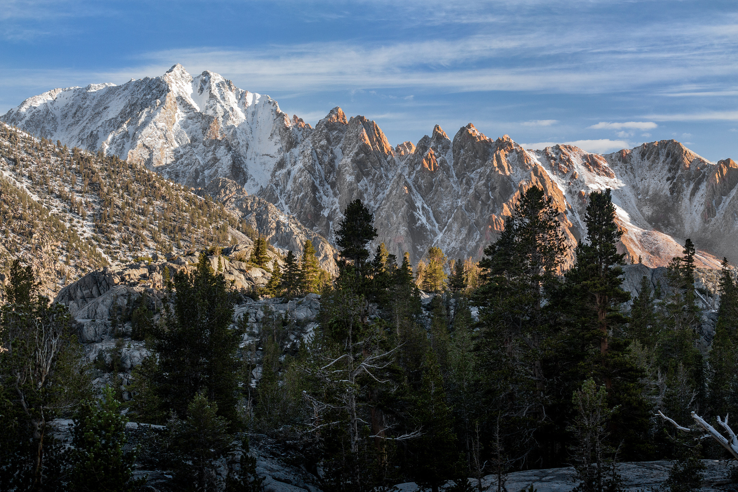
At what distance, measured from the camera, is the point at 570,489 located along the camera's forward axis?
2016 cm

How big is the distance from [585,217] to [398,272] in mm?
46581

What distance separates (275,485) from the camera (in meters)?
20.0

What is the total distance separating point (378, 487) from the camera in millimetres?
20531

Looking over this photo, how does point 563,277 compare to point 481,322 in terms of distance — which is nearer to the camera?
point 481,322

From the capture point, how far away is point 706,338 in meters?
78.2

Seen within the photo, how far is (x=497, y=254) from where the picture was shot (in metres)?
41.8

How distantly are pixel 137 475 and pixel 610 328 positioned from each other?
26290mm

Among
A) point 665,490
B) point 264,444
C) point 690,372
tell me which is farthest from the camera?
point 690,372

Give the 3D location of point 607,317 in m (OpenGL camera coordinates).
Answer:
(14.47, -4.35, -27.02)

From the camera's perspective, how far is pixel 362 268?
28.2m

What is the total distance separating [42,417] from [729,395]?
2158 inches

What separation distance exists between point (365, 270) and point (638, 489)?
17366 millimetres

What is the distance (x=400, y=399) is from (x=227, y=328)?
12.0 meters

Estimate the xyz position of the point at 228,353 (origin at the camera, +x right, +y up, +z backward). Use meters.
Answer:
(-9.01, -6.90, -28.52)

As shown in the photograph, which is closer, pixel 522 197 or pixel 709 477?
pixel 709 477

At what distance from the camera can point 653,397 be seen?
108ft

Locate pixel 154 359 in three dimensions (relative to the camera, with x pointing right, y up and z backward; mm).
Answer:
(-13259, -6991, -27406)

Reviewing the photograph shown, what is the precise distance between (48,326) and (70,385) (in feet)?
17.4

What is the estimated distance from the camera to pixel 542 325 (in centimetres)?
2755

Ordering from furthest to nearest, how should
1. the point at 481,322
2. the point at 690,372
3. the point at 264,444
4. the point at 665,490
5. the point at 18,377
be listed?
the point at 690,372 → the point at 481,322 → the point at 264,444 → the point at 665,490 → the point at 18,377

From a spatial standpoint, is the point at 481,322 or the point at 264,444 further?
the point at 481,322

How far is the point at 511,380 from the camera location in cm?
2605
